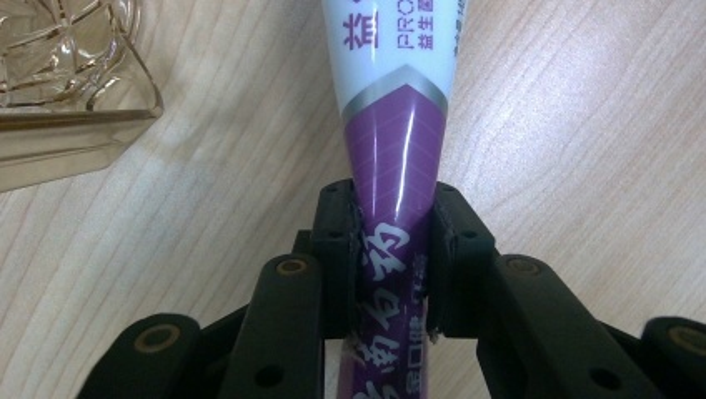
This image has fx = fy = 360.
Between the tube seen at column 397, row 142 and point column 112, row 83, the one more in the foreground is the tube seen at column 397, row 142.
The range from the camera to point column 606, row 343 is 53 mm.
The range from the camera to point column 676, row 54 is 115 mm.
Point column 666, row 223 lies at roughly 122 mm from the camera.
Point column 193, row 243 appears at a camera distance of 123 mm.
